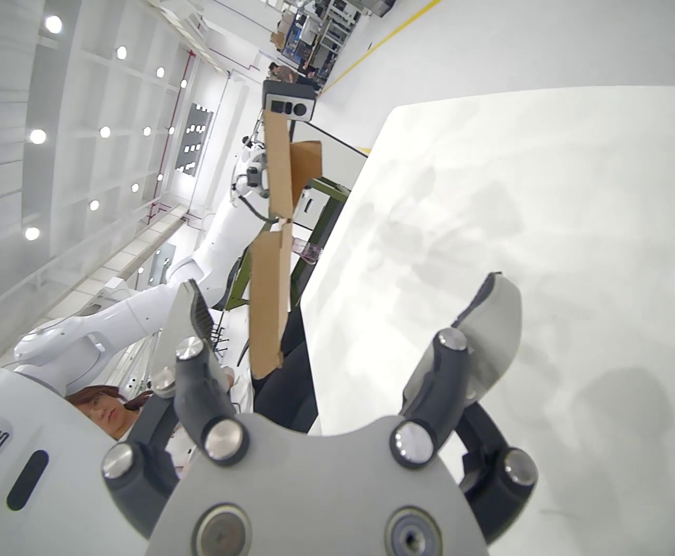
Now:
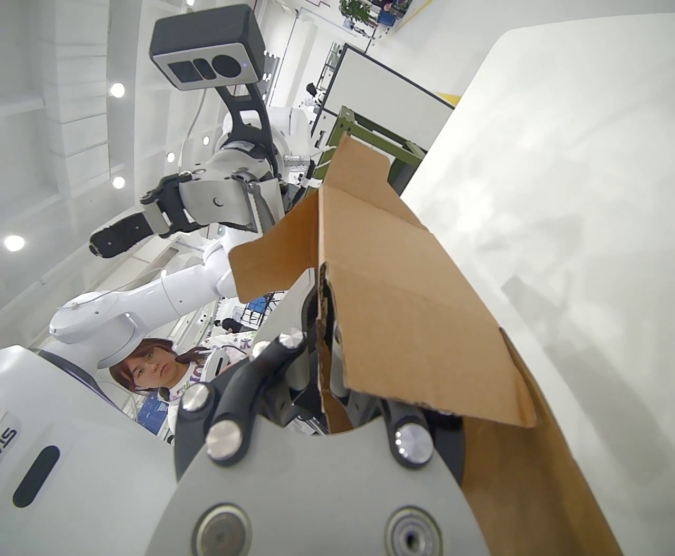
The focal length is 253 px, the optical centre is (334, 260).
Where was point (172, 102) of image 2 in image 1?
[98, 149]
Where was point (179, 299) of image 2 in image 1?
[145, 316]
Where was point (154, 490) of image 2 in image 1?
hidden
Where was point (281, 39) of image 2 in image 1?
[214, 95]
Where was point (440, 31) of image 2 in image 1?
[356, 97]
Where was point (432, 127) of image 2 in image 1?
[353, 172]
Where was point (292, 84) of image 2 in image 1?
[226, 136]
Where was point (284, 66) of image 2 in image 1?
[218, 119]
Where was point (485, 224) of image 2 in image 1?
[393, 225]
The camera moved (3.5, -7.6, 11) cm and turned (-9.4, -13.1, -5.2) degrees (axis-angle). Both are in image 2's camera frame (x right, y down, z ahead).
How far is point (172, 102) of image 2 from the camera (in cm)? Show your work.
Match in image 1: (98, 149)
Lens distortion: too large to triangulate
Depth by eye ≈ 432.7 cm
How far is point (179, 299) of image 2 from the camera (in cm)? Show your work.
Match in image 1: (145, 316)
Lens distortion: too large to triangulate
Depth by eye ≈ 48.1 cm
